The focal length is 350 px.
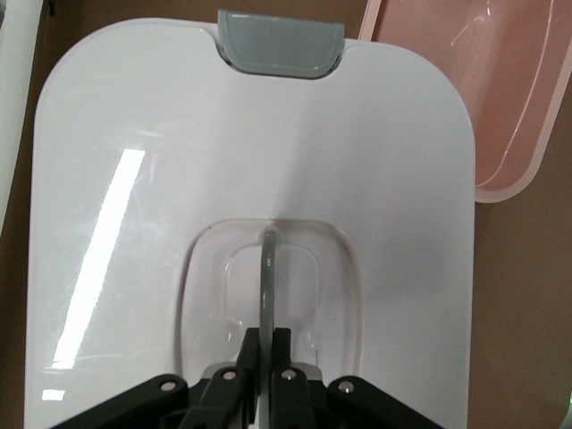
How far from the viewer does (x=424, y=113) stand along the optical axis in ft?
0.591

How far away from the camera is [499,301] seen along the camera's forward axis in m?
0.500

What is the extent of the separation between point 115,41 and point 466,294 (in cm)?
21.8

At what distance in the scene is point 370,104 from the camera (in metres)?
0.178

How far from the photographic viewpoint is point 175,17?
1.506 feet

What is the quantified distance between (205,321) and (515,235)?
18.90 inches

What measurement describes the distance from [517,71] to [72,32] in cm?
57.9

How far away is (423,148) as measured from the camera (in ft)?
0.593

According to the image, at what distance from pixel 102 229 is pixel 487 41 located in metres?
0.527

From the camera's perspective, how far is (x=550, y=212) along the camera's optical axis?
1.599 ft

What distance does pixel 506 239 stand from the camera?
48.9cm

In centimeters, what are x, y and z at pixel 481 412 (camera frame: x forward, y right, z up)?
(51.0, 28.6, -28.8)

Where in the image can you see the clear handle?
(268,268)

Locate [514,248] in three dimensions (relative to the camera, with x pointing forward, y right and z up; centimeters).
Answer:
(49.0, 32.2, -4.2)

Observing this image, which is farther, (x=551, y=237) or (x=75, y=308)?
(x=551, y=237)

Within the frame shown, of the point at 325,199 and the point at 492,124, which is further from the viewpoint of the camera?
the point at 492,124

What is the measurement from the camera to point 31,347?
0.520 feet

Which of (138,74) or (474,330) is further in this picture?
(474,330)
